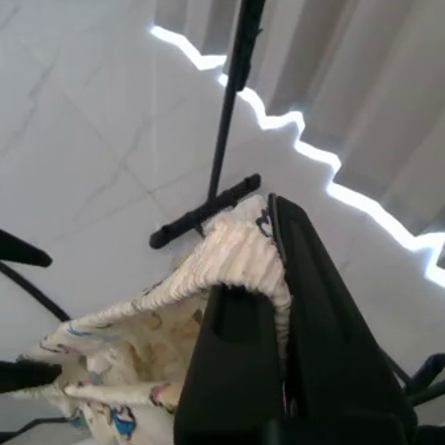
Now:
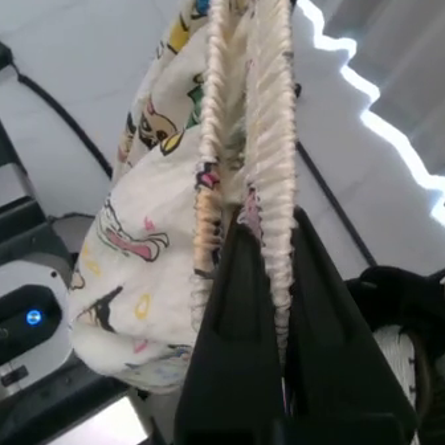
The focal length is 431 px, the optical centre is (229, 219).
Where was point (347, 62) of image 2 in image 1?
[299, 137]
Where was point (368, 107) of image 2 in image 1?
[332, 179]
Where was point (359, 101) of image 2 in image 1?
[321, 173]
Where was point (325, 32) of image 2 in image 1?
[268, 113]
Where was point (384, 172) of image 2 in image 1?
[367, 245]
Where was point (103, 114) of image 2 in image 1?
[56, 263]
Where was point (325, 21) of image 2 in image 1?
[265, 104]
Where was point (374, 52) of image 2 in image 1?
[324, 125]
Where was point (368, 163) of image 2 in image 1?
[348, 239]
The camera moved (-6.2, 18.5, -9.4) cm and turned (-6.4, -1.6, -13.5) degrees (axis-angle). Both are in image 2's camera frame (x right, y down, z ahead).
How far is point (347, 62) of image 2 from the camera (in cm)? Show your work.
Same point in image 1: (299, 137)
Lens distortion: small
Corrected for the turn = (299, 137) rotated by (6.4, 1.6, 13.5) degrees = (337, 107)
Parallax in y = 107 - 62 = 45 px
Pixels from centre = 107 - 219 = -112 px
Depth = (focal length * move down - pixels from centre * move ahead) / parallax = (431 * 18.5 - (-112) * (-9.4)) / 45 = (7973.5 - 1052.8) / 45 = 6920.7 / 45 = 153.8 cm
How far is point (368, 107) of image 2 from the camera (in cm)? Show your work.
Same point in image 1: (332, 179)
Lens distortion: small
Corrected for the turn = (332, 179) rotated by (6.4, 1.6, 13.5) degrees = (359, 157)
Parallax in y = 157 - 107 = 50 px
Pixels from centre = 157 - 219 = -62 px
Depth = (focal length * move down - pixels from centre * move ahead) / parallax = (431 * 18.5 - (-62) * (-9.4)) / 50 = (7973.5 - 582.8) / 50 = 7390.7 / 50 = 147.8 cm
